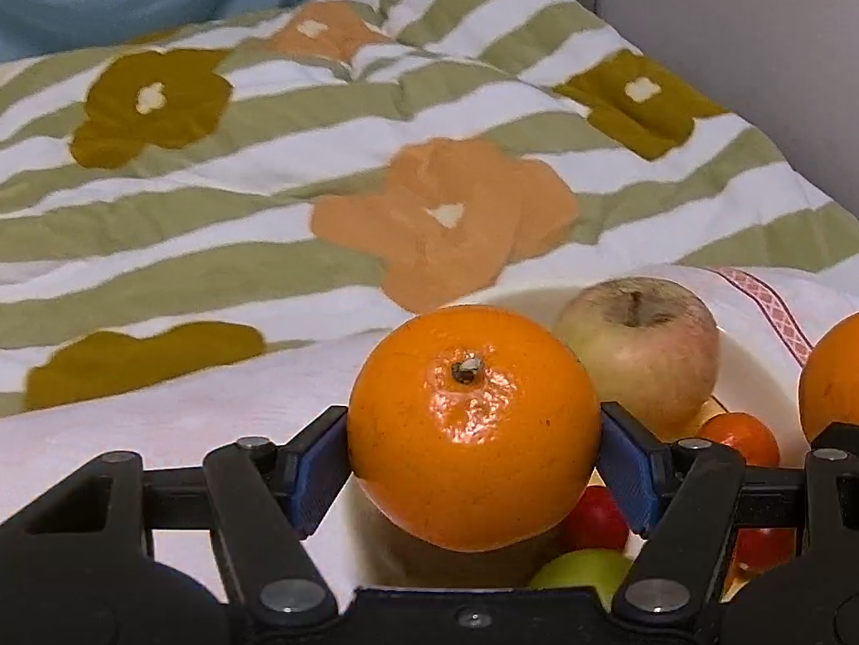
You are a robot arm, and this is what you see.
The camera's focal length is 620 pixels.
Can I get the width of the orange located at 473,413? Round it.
6cm
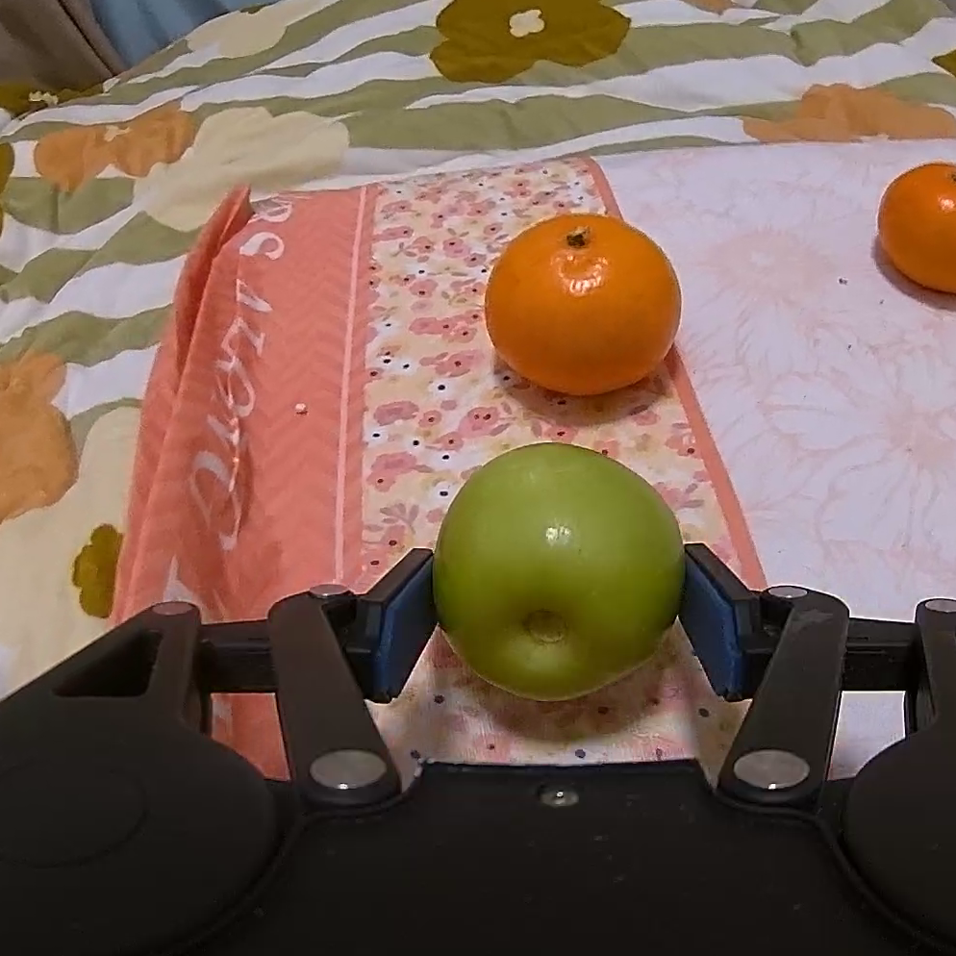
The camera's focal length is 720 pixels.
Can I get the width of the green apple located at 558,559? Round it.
5cm
